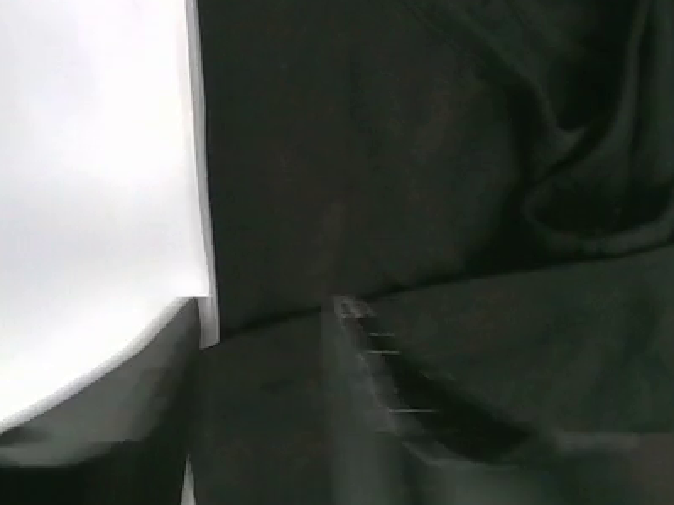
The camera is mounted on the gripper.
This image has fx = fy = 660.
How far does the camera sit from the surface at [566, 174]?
21.6 cm
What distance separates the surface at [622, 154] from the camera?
21.6 cm
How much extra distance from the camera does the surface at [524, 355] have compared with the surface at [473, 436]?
15.1 cm
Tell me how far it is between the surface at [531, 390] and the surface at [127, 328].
13.5 cm
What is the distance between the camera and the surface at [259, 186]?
19.2 cm
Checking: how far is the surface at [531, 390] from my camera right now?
22.9 cm
